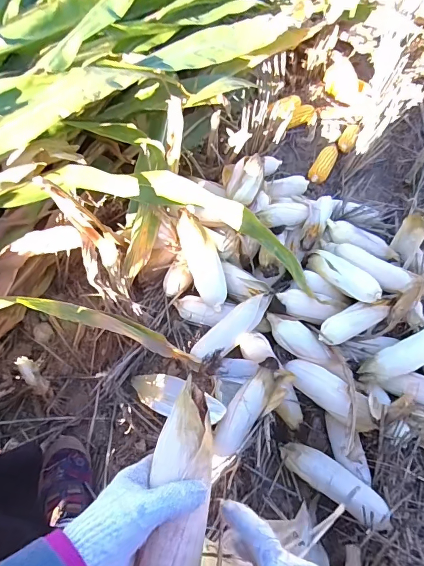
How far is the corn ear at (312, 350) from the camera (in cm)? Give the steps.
Edges: (268, 321), (347, 379)
True size ~ 20.6 cm
Size in the image = sqrt((347 - 268)**2 + (379 - 321)**2) = 98 px
Focal length ~ 400 px
Distance from the camera = focal length * true size / size in the image = 400 * 20.6 / 98 = 84.1 cm
